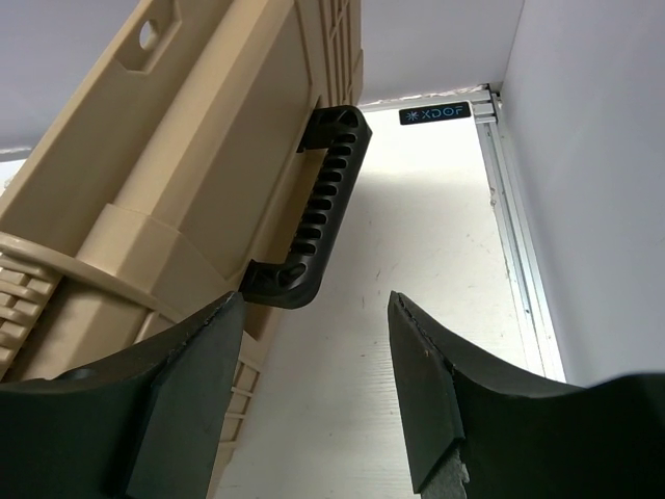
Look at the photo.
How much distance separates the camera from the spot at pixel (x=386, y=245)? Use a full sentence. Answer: Seen from the camera, the spot at pixel (x=386, y=245) lies at a depth of 56.2 centimeters.
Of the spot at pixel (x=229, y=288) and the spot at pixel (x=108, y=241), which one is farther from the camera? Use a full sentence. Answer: From the camera's viewpoint, the farther of the spot at pixel (x=108, y=241) and the spot at pixel (x=229, y=288) is the spot at pixel (x=229, y=288).
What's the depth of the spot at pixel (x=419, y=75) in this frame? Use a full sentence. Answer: The image puts the spot at pixel (x=419, y=75) at a depth of 65.5 centimeters.
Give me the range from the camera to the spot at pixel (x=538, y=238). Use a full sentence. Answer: The spot at pixel (x=538, y=238) has a depth from the camera of 54.2 centimeters.
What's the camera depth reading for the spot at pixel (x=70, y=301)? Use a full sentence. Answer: The scene depth at the spot at pixel (x=70, y=301) is 14.4 centimeters.
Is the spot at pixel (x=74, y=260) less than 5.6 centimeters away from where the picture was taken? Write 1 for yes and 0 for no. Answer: 0
